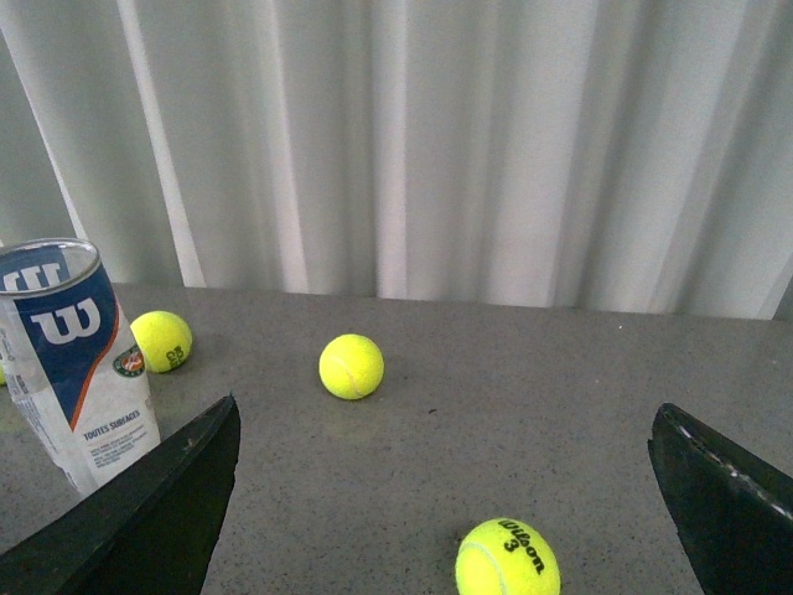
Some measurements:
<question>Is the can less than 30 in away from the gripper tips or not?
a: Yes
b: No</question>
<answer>a</answer>
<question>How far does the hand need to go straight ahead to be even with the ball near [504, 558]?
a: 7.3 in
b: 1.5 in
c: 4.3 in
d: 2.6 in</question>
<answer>c</answer>
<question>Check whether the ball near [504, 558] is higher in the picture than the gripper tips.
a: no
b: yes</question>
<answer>a</answer>
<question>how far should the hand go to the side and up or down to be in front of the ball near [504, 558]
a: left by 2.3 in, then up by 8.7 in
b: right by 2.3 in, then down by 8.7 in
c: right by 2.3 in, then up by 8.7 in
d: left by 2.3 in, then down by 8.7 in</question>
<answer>b</answer>
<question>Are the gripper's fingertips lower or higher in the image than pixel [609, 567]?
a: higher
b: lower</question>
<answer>a</answer>
